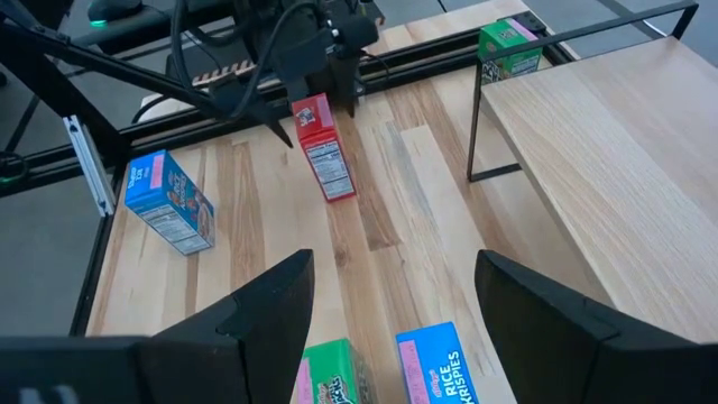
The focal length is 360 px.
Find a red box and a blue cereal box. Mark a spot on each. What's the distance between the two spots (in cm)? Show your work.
Red box: pixel (318, 136), depth ~ 40.7 cm
Blue cereal box: pixel (165, 200), depth ~ 39.8 cm
Offset across the image ~ 18.2 cm
Depth offset = 40.7 - 39.8 = 0.9 cm
Total distance = sqrt(offset across the image**2 + depth offset**2) = sqrt(18.2**2 + 0.9**2) = 18.2 cm
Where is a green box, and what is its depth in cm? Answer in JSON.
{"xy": [505, 34], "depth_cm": 44.4}
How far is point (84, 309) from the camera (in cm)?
46.0
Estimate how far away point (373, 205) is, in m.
0.48
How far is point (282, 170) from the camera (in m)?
0.54
